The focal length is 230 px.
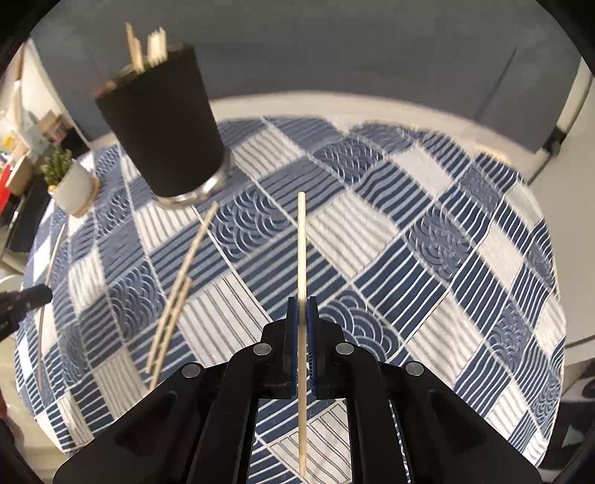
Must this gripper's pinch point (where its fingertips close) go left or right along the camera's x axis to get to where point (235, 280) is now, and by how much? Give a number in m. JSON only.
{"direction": "left", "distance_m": 0.056}

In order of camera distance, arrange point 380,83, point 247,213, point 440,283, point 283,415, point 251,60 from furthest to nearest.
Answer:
point 380,83 → point 251,60 → point 247,213 → point 440,283 → point 283,415

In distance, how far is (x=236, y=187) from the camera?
0.250m

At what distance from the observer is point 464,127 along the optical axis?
32.2 centimetres

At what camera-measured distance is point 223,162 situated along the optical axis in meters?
0.253

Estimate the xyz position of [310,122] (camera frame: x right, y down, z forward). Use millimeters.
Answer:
(20, -182, 299)

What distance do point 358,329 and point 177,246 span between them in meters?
0.197

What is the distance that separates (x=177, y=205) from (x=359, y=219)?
20.5 cm

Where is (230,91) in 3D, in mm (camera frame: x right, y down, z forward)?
(-116, -276, 325)

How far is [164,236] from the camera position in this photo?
227mm

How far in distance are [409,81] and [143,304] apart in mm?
492

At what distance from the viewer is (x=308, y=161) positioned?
263 millimetres

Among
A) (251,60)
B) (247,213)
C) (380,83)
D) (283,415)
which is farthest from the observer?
(380,83)

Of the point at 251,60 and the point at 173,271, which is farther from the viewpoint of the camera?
the point at 251,60

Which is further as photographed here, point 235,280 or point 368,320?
point 235,280

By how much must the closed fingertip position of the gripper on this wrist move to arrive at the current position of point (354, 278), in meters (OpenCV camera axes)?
(0.051, -0.009, 0.070)

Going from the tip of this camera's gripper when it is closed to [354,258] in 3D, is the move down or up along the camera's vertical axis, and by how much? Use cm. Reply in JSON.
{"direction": "up", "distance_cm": 2.6}

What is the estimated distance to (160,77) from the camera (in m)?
0.119

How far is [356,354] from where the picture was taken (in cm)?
7.5

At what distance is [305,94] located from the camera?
1.091ft

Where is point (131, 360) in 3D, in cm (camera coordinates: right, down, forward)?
(-16.9, 11.5, 16.7)

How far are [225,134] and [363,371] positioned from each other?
33.6 centimetres

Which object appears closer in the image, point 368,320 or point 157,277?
point 368,320

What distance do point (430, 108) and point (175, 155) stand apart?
0.423 m

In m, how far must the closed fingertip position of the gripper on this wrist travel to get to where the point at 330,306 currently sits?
0.068

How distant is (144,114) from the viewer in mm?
135
